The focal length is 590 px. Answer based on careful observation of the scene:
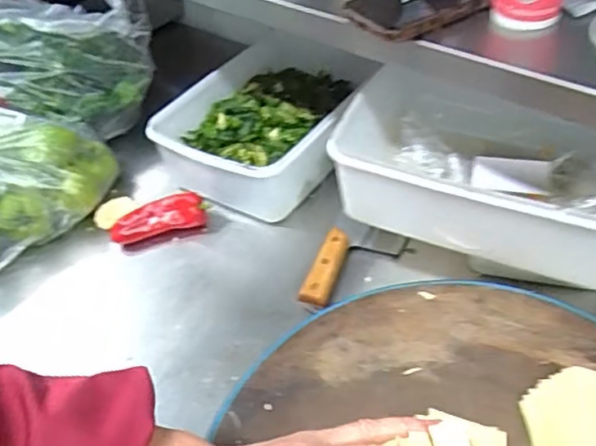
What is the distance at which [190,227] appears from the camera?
0.765 m

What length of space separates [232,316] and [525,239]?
0.327 m

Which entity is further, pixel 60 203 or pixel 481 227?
pixel 60 203

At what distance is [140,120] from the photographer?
941mm

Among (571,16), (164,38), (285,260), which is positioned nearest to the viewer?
(571,16)

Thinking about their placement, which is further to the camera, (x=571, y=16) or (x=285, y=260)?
(x=285, y=260)

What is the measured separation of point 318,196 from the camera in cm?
76.8

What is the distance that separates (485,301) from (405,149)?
0.664 ft

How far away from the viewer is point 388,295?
0.575 metres

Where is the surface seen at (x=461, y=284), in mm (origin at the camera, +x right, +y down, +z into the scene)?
(161, 61, 576)

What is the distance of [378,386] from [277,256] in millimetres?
255

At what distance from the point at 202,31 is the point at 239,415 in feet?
3.379

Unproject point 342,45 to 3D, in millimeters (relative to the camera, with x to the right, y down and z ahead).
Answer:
(44, -173, 572)

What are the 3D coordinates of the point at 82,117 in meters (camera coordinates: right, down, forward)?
(-0.314, -0.155, 0.883)

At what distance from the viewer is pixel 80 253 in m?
0.772

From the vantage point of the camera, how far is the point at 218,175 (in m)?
0.809

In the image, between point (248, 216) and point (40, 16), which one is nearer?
point (248, 216)

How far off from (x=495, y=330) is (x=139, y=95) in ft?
2.140

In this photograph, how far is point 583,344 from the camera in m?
0.510

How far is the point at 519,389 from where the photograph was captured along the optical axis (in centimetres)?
48.3

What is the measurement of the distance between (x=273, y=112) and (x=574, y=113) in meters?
0.463

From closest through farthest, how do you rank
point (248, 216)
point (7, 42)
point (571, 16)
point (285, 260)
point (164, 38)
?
point (571, 16), point (285, 260), point (248, 216), point (7, 42), point (164, 38)

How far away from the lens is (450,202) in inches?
20.96
